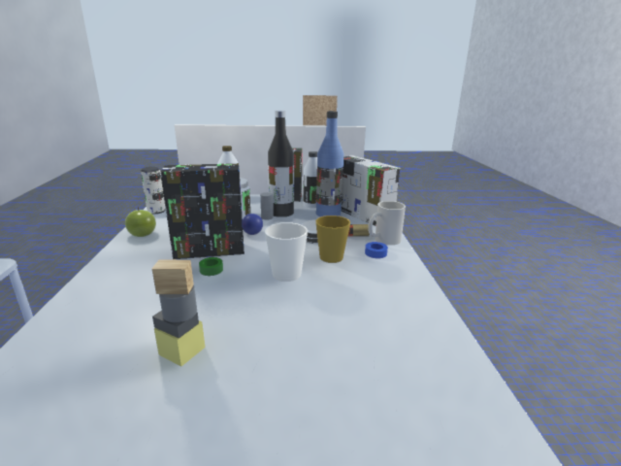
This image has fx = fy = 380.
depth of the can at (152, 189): 110 cm
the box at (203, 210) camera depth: 84 cm
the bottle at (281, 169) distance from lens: 107 cm
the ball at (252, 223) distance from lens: 97 cm
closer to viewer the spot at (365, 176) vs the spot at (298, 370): The spot at (298, 370)
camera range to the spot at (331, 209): 111 cm
